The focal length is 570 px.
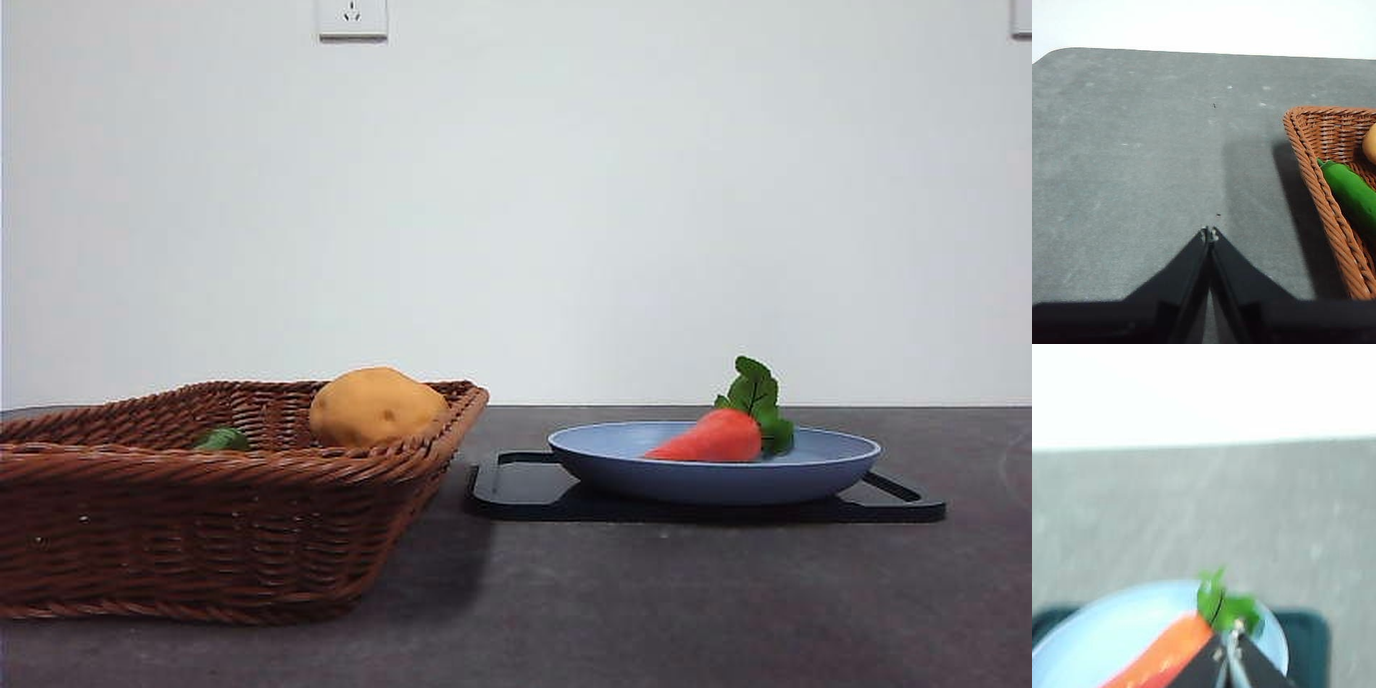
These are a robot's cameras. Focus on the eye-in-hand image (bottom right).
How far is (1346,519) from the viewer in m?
0.59

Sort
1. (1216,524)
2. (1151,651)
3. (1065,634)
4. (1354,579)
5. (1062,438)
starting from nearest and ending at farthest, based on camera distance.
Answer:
1. (1151,651)
2. (1065,634)
3. (1354,579)
4. (1216,524)
5. (1062,438)

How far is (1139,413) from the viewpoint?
0.82 metres

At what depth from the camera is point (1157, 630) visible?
18.25 inches

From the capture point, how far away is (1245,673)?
0.10 metres

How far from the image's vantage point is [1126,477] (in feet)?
2.47

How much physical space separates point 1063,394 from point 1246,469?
0.983ft

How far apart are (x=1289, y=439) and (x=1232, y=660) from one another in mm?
695

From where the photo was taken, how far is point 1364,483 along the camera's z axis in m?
0.65

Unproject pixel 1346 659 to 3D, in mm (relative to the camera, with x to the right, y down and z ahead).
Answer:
(107, 108, 421)

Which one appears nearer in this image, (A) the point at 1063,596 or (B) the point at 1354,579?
(B) the point at 1354,579

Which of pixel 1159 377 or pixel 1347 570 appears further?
pixel 1159 377

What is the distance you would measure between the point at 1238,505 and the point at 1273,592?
16.6 cm

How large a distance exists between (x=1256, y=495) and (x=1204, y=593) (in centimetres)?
25.0

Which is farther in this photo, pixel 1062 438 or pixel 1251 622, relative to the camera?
pixel 1062 438

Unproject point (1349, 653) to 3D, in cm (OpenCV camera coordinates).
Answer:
(11.2, 10.5, 42.7)

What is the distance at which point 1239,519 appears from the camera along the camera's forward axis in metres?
0.62

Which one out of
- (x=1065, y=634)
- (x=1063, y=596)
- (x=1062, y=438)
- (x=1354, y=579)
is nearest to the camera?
(x=1065, y=634)

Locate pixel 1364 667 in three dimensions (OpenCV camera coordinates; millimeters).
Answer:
(118, 112, 412)

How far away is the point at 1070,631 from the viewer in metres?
0.46

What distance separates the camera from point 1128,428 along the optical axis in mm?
836

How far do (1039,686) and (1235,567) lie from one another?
210 mm

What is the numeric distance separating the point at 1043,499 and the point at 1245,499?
259 mm
